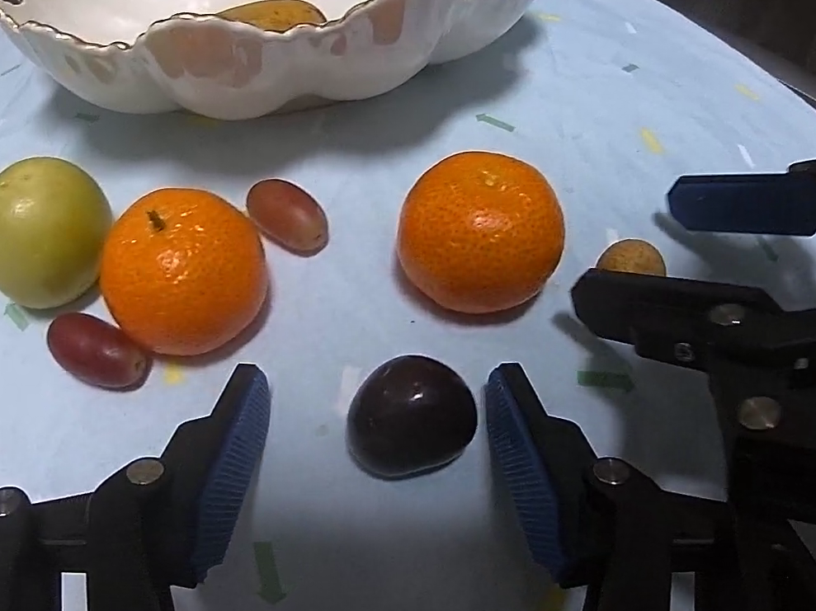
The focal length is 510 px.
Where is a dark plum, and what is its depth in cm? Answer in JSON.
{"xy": [411, 415], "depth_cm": 10.0}
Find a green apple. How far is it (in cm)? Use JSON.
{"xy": [43, 242], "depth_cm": 12.2}
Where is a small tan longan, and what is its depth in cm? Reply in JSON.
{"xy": [630, 256], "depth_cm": 12.6}
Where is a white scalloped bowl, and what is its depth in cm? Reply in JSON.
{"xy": [234, 72], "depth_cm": 13.7}
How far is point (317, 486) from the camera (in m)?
0.109
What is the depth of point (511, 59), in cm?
22.2
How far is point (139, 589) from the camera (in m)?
0.050
